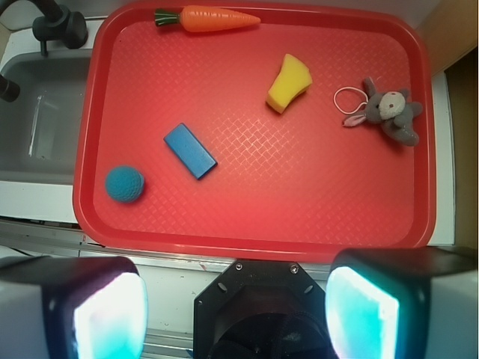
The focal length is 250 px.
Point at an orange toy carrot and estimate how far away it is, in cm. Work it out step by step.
Location: (209, 19)
Edges: (154, 19), (260, 19)
Span in pixels = 260 - 154 = 106 px
True span ≈ 13.2 cm
Depth = focal length · true span / span in pixels = 250 · 13.2 / 106 = 31.1 cm
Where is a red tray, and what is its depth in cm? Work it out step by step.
Location: (299, 225)
Edges: (83, 119), (433, 141)
Span in pixels = √((433 - 83)² + (141 - 119)²) = 351 px
True span ≈ 42.3 cm
Depth = focal length · true span / span in pixels = 250 · 42.3 / 351 = 30.1 cm
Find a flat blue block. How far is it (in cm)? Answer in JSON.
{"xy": [190, 150], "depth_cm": 28.0}
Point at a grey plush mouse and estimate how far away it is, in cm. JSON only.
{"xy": [389, 113], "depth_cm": 25.9}
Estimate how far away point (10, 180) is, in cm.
30.0
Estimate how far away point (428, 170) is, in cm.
27.6
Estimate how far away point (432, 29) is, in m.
0.271
